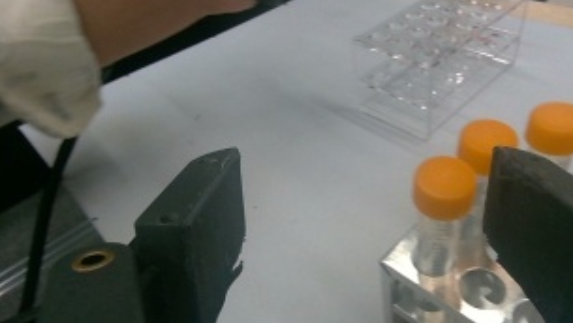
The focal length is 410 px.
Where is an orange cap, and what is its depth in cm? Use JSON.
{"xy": [446, 179], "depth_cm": 13.6}
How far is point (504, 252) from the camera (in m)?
0.10
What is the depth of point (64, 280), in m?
0.06
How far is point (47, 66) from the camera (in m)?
0.26
